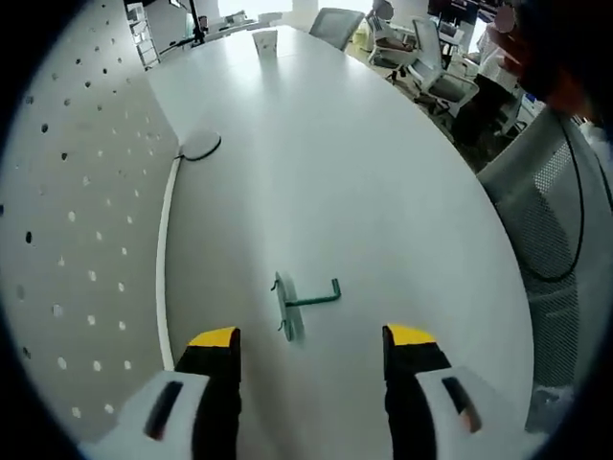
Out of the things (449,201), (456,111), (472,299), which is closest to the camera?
(472,299)

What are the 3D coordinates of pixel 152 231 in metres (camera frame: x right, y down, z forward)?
(-0.137, -0.002, 0.138)

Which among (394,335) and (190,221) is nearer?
(394,335)

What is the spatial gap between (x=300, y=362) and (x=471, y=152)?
1.94 meters

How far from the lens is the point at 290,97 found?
0.25 m

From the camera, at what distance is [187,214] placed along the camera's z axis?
0.543ft

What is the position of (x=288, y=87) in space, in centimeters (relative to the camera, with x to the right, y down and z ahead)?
(-3.4, -24.1, 26.9)

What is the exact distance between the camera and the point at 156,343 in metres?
0.10

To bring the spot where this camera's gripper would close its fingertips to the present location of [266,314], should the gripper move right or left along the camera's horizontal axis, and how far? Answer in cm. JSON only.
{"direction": "left", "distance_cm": 2.7}

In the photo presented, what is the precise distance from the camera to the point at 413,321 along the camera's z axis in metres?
0.12

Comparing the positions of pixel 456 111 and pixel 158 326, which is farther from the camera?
pixel 456 111

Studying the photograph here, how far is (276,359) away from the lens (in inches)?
4.54

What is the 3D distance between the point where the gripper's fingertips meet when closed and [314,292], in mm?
16

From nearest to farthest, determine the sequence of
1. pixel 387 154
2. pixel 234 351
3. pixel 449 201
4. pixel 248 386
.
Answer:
pixel 234 351, pixel 248 386, pixel 449 201, pixel 387 154

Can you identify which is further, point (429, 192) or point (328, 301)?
point (429, 192)

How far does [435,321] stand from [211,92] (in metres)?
0.47

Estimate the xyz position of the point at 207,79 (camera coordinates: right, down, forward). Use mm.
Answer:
(-247, -375, 334)

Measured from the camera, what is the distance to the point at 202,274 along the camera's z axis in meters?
0.14

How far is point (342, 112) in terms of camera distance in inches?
9.02

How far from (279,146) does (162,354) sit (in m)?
0.22

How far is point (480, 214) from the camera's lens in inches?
6.36

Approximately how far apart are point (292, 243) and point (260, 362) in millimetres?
90

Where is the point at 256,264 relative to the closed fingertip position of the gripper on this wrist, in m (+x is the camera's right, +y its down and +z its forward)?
(-0.037, -0.029, 0.021)

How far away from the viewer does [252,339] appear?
4.77 inches

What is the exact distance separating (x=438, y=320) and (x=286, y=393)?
12.2cm

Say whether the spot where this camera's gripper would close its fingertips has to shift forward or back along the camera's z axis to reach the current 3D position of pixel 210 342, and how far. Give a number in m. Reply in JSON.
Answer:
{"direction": "back", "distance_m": 0.043}

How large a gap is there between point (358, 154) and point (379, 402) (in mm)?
219
